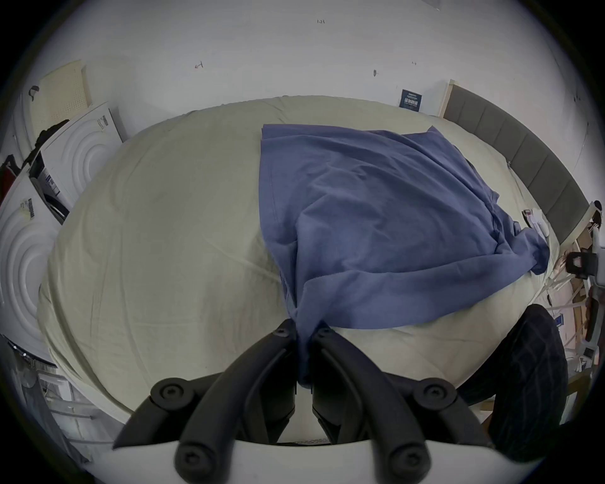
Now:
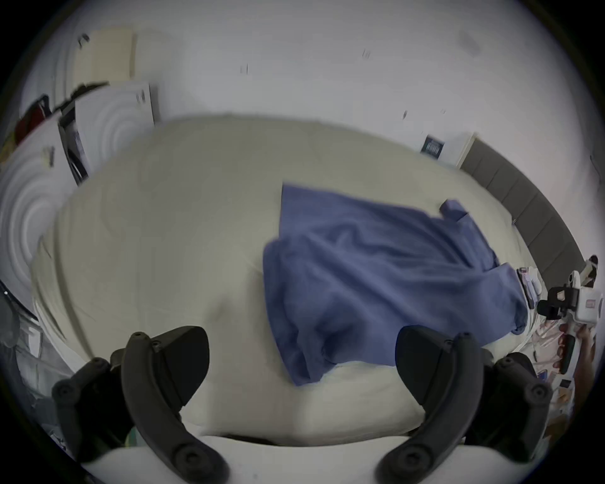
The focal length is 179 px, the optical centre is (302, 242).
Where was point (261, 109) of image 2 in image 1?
[225, 97]
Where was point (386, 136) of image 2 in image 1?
[360, 97]
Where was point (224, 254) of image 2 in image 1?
[201, 253]
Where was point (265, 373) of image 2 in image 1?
hidden
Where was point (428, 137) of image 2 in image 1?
[404, 91]
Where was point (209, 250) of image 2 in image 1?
[186, 252]
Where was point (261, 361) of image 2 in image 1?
hidden
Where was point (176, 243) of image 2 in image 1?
[155, 253]
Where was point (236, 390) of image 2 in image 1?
hidden
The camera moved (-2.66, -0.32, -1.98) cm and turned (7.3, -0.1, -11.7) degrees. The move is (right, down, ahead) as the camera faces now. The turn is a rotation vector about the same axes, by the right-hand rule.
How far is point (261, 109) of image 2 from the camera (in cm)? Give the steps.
Match in image 1: (225, 97)
Lens distortion: too large to triangulate
Depth ≈ 82.8 cm
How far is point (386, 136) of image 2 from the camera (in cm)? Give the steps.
Match in image 1: (360, 97)
Lens distortion: too large to triangulate
Depth ≈ 92.8 cm
